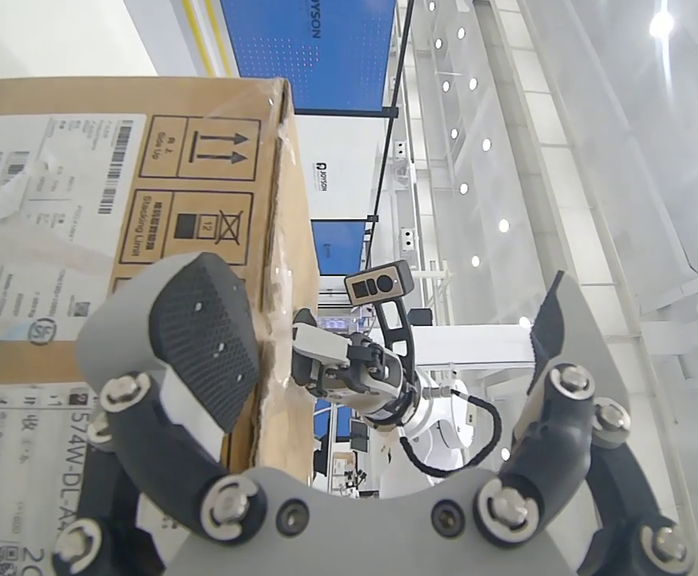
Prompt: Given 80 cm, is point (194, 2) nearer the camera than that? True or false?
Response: false

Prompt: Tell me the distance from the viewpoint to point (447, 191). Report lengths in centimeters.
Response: 763.5 cm

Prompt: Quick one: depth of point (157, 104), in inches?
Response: 6.5 in

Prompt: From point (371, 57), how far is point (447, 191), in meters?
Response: 5.992 m

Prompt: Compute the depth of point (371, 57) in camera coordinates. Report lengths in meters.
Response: 2.029 m

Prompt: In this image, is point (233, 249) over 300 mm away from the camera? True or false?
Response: false

